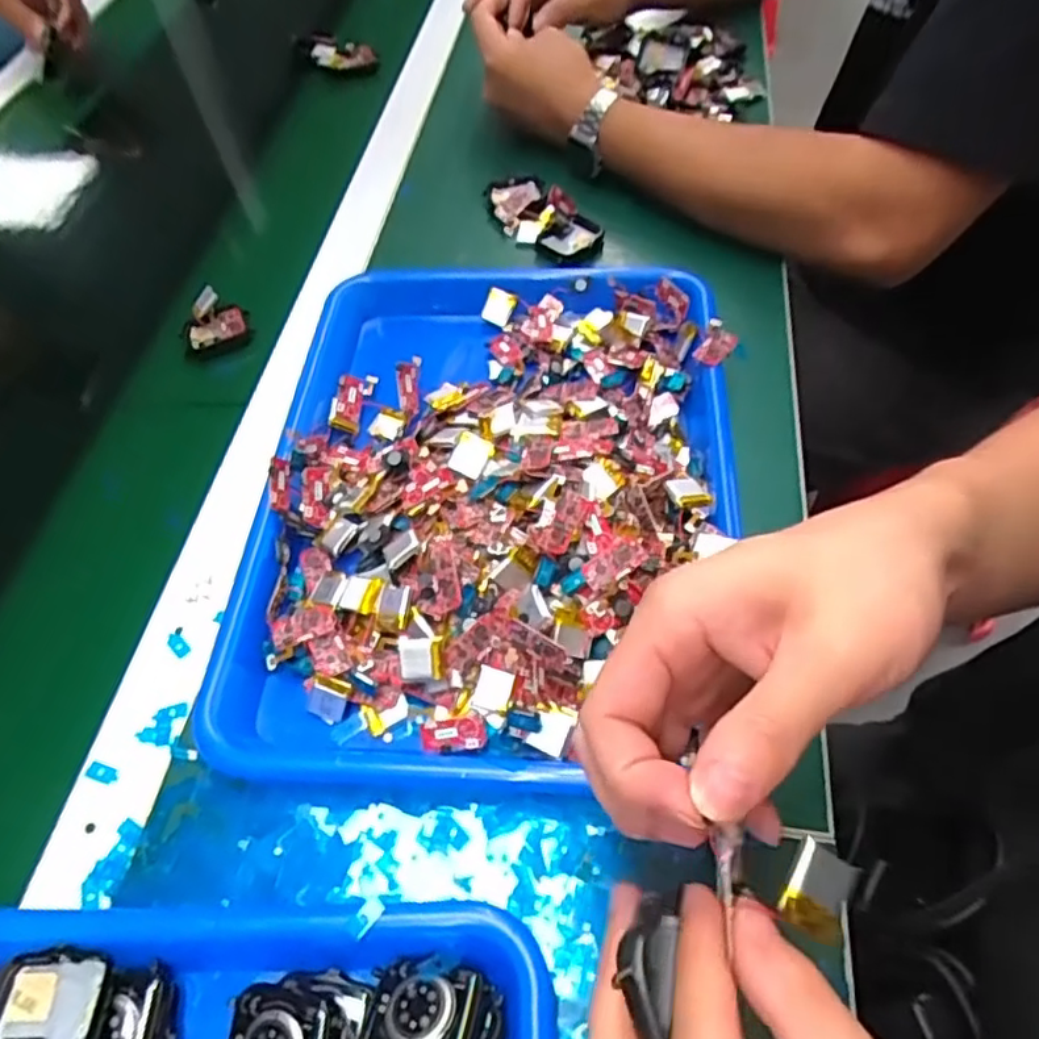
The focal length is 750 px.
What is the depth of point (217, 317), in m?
0.51
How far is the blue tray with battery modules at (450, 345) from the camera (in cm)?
40.7
